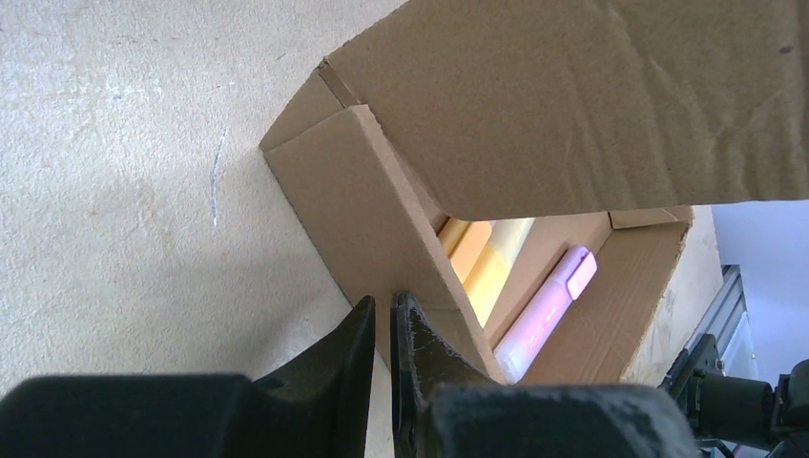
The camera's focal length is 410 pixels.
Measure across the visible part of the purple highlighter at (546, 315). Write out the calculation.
Actual size ≈ 2.4 cm
Edge pixels: (528, 302), (557, 323)
Apparent size = sqrt((557 - 528)^2 + (323 - 302)^2) = 36 px
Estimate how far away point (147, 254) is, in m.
0.13
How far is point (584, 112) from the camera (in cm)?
8.9
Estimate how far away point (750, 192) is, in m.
0.08
